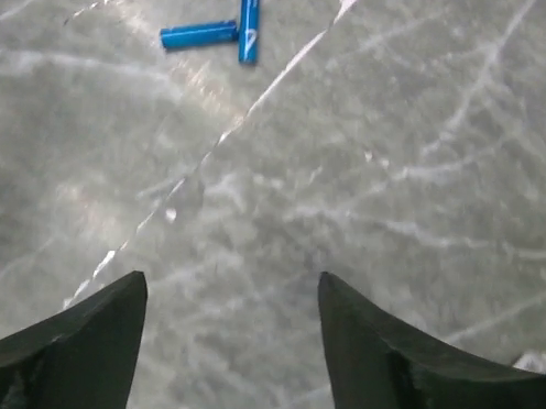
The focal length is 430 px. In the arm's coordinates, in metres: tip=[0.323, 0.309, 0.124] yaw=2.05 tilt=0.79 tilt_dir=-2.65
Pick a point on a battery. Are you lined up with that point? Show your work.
Battery: pixel (195, 35)
Going straight down, the gripper lands at: (242, 242)
Error right in the image ≈ -0.025 m
Error up in the image ≈ 0.118 m
Image right, in the arm's axes = (cos(yaw), sin(yaw)) = (cos(2.05), sin(2.05)) = (-0.461, 0.887)
Image up, in the arm's axes = (-sin(yaw), cos(yaw)) = (-0.887, -0.461)
Move = error right · image right + error up · image up = -0.025 · (-0.461, 0.887) + 0.118 · (-0.887, -0.461) = (-0.093, -0.077) m
Goal = tip + move = (0.323, 0.309) + (-0.093, -0.077) = (0.230, 0.232) m
Length of the move = √((-0.093)² + (-0.077)²) = 0.121 m
Lined up (within 0.02 m)? 0.121 ≥ 0.02, so no
